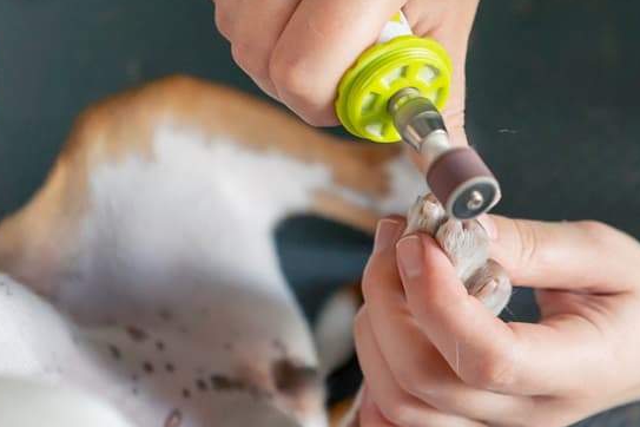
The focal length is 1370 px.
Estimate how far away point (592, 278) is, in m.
0.501
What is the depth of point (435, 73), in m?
0.416
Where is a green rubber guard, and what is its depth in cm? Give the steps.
Location: (390, 80)
Opposite edges: (341, 122), (442, 47)
Apparent span = sqrt((442 - 341)^2 + (122 - 47)^2) = 126 px
True span: about 3.8 cm
Depth = focal length * true span / apparent span = 1370 * 3.8 / 126 = 41.3 cm
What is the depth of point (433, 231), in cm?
42.7
